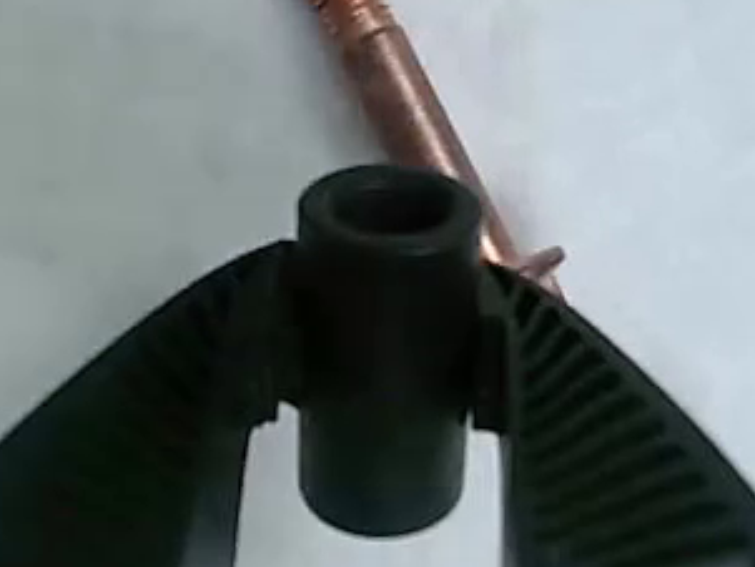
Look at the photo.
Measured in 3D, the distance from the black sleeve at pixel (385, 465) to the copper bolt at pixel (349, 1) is 6 centimeters.
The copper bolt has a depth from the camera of 15 centimeters.
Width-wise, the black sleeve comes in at 2 centimeters.
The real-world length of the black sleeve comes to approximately 4 centimeters.
